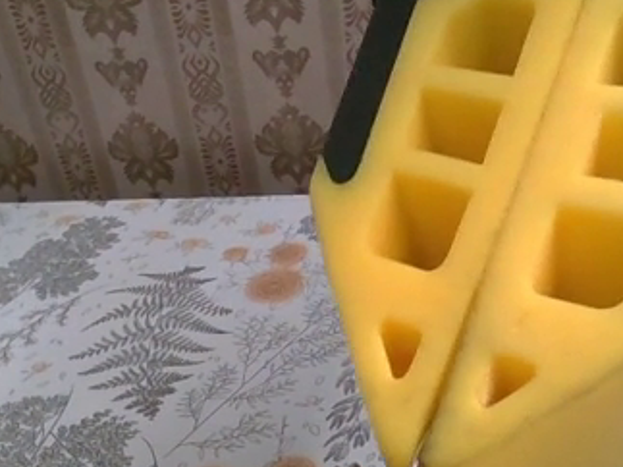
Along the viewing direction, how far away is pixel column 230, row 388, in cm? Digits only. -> 42.7
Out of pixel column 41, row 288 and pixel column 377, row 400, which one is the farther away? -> pixel column 41, row 288
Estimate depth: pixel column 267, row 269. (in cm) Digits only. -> 53.7
